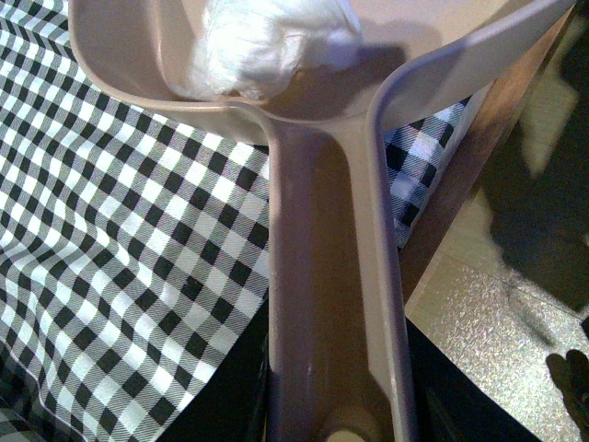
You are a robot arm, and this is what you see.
Does the crumpled white wad lie farther from the camera than the point at (227, 172)? Answer NOT_FOUND if you can't see it.
=> no
So how far is the point at (68, 355) from the speckled floor at (478, 331)? Reply in plain English. Answer NOT_FOUND if you can't see it.
=> Approximately 62.7 cm.
